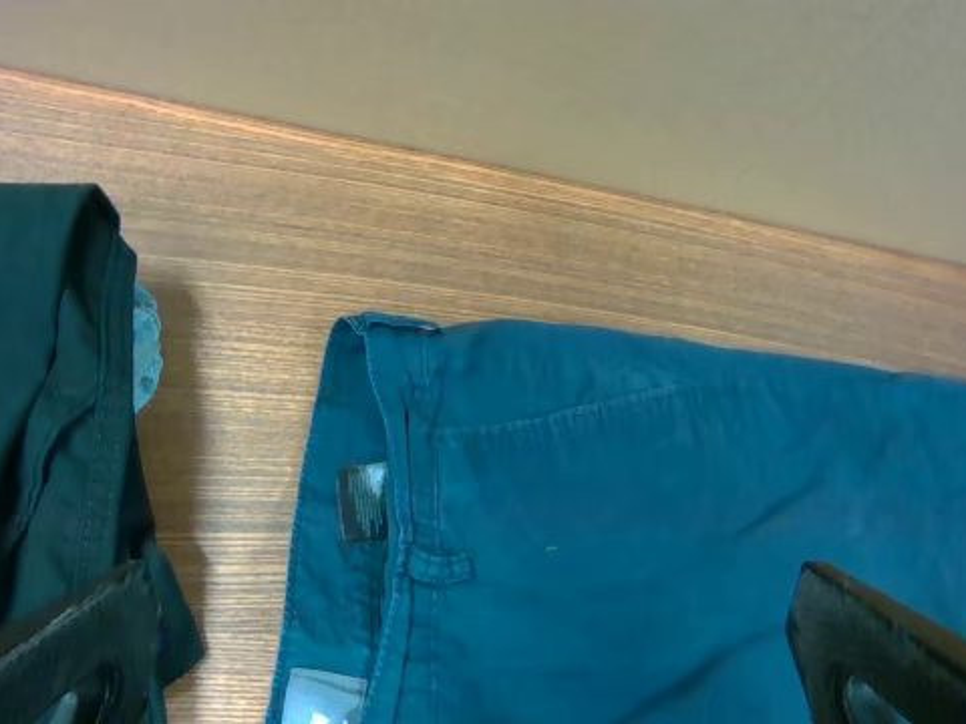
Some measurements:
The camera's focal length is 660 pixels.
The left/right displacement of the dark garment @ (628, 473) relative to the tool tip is 3.1 inches to the right.
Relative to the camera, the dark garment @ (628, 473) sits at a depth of 13.5 inches.
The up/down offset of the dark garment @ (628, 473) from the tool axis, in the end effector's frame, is 5.2 inches down.
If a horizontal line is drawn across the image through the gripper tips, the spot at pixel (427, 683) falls below it.
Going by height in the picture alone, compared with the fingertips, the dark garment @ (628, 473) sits higher.
